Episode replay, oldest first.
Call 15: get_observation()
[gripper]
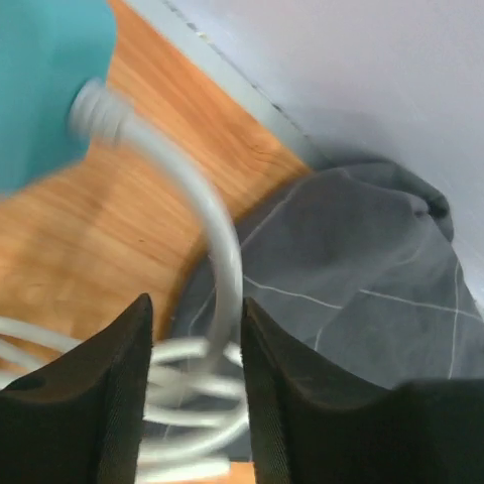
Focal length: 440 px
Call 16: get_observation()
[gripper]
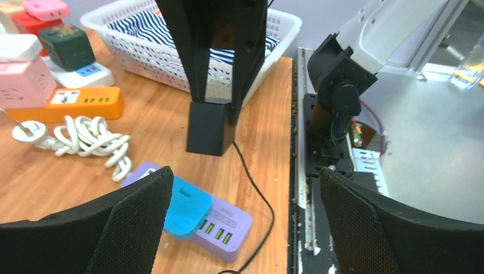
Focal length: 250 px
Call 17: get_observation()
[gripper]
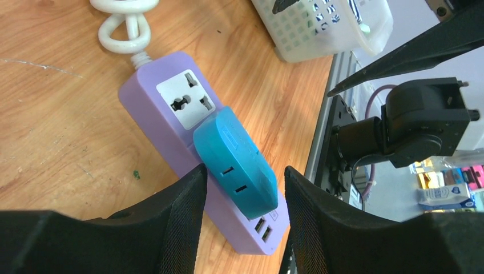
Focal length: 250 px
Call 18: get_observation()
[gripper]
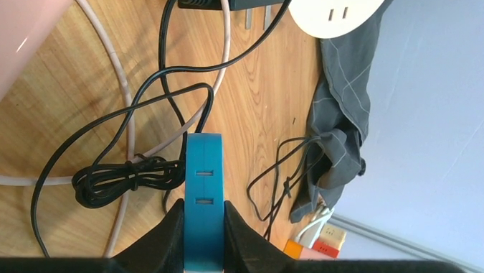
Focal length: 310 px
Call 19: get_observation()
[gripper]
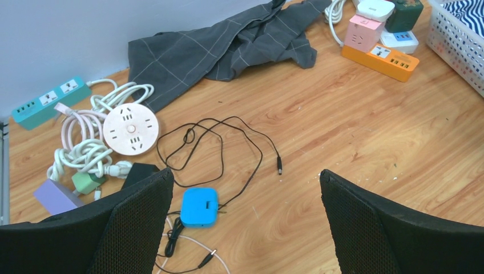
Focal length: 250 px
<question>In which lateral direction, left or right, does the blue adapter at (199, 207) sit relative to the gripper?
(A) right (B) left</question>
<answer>(B)</answer>
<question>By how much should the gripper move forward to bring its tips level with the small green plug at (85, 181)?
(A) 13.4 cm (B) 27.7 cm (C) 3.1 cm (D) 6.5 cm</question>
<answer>(A)</answer>
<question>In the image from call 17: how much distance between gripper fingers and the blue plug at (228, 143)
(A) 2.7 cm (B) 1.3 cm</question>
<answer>(A)</answer>
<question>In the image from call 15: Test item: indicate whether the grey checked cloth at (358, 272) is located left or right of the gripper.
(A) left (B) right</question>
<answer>(B)</answer>
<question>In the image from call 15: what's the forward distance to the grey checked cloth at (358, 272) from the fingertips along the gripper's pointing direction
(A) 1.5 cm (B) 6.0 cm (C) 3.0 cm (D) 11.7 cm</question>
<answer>(B)</answer>
